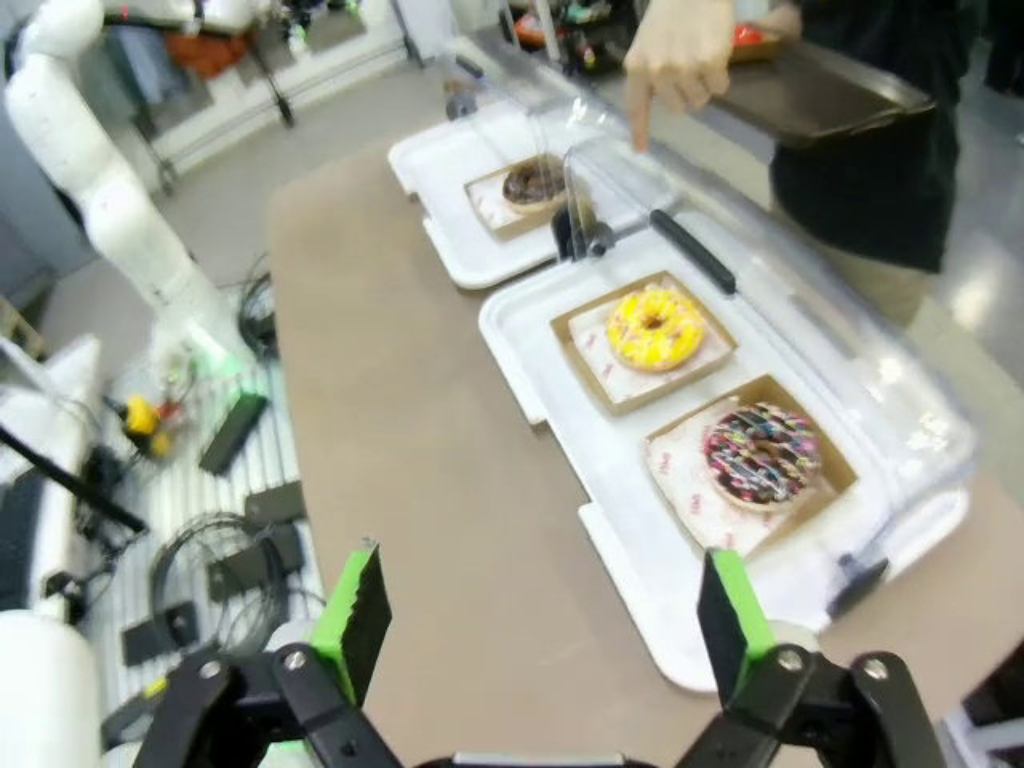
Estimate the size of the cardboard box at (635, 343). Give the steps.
True size ≈ 14.3 cm
Opposite edges: (577, 373), (706, 309)
Size in pixels = √((706 − 577)² + (373 − 309)²) = 144 px
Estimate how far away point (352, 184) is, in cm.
93.0
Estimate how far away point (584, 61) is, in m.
2.79
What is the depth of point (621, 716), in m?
0.38
